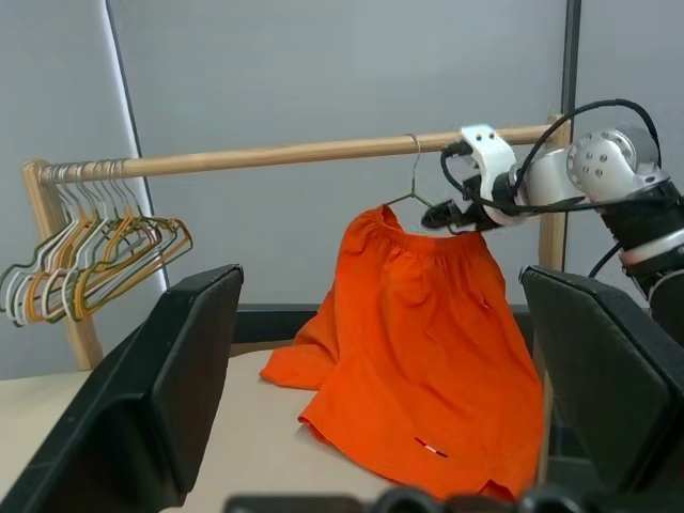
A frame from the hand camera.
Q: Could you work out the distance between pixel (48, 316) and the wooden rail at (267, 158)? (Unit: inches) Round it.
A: roughly 14 in
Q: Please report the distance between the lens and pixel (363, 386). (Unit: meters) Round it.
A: Depth: 0.52 m.
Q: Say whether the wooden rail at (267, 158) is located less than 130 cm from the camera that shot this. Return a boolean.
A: true
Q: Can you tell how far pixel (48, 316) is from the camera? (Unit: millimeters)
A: 527 mm from the camera.
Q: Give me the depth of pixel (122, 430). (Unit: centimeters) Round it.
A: It's about 6 cm away.
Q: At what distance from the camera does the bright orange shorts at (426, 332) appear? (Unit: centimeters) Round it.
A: It's about 57 cm away.
